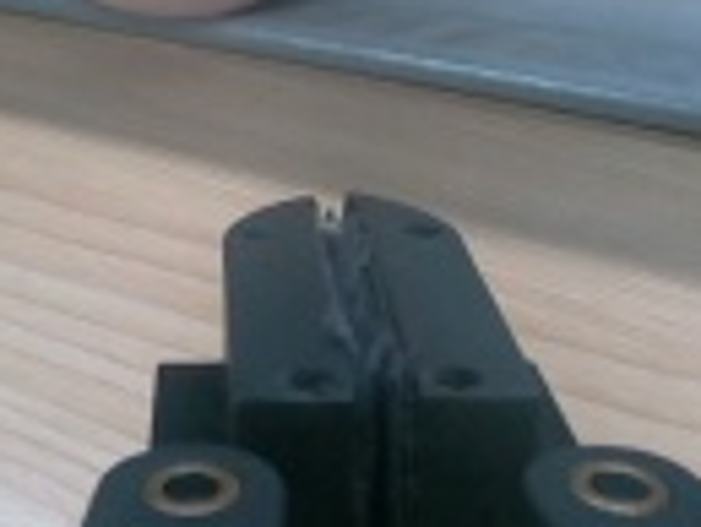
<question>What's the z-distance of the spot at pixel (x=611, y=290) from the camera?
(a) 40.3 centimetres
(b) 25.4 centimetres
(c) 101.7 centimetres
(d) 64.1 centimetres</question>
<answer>b</answer>
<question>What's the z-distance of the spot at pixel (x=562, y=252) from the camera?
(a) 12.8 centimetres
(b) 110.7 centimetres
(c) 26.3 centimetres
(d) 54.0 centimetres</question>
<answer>c</answer>
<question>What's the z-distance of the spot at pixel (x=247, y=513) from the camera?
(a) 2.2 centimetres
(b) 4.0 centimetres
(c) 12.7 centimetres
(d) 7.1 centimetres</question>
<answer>d</answer>
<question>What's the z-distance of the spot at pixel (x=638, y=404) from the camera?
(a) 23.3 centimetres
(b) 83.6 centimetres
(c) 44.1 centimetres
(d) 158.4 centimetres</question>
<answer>a</answer>
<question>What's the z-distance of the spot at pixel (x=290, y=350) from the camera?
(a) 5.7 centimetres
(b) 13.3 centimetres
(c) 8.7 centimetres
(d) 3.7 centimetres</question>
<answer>c</answer>
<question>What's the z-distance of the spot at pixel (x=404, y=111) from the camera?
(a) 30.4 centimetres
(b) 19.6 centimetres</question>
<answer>a</answer>
